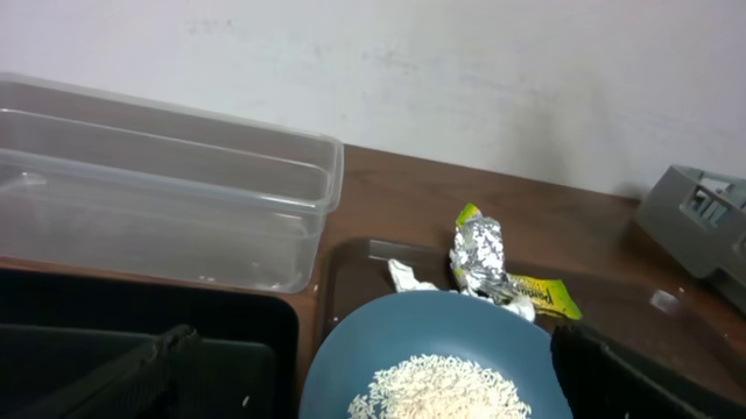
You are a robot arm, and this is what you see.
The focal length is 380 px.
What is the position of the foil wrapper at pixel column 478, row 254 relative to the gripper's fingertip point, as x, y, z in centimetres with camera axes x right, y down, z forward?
(10.0, 0.9, 27.2)
